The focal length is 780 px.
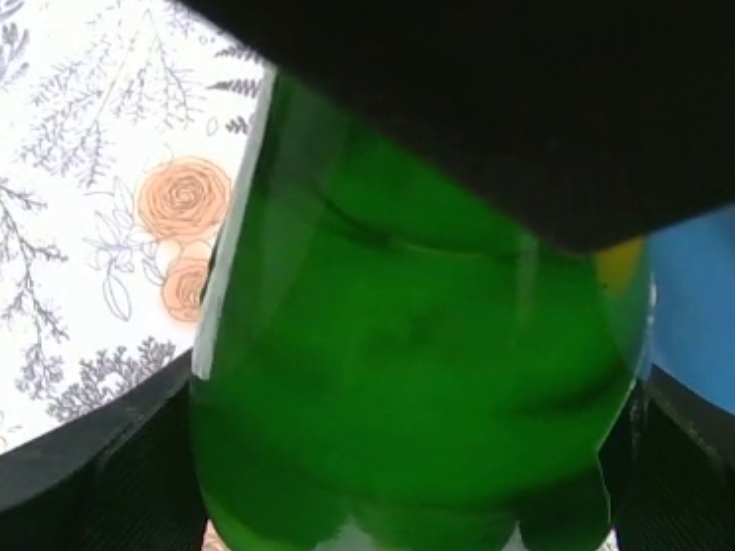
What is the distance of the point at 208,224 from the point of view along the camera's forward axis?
0.323 m

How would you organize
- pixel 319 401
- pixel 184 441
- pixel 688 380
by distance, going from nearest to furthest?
1. pixel 319 401
2. pixel 184 441
3. pixel 688 380

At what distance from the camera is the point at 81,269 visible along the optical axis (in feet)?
1.036

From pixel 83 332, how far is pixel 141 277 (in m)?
0.030

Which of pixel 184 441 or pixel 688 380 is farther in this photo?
pixel 688 380

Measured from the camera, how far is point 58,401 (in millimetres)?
297

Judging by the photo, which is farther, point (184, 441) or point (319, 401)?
point (184, 441)

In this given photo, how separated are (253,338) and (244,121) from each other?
26.5 centimetres

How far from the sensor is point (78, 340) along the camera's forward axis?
305 mm

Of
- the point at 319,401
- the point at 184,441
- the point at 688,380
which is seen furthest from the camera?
the point at 688,380

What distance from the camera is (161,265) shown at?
1.036ft

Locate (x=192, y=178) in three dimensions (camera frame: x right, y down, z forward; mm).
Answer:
(-73, -41, 330)

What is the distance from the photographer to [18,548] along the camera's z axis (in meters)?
0.073

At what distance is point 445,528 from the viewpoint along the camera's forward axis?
94 mm

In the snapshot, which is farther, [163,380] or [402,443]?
[163,380]

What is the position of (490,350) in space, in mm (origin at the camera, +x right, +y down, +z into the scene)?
(12, 7, 76)

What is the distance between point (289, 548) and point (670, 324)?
23.2cm

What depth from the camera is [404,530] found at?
0.094 m

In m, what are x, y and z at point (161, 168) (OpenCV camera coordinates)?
(-0.086, -0.045, 0.332)

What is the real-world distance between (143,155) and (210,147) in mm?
28

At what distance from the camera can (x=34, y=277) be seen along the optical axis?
1.034ft

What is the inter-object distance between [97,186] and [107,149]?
1.8cm

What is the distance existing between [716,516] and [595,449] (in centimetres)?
1.5
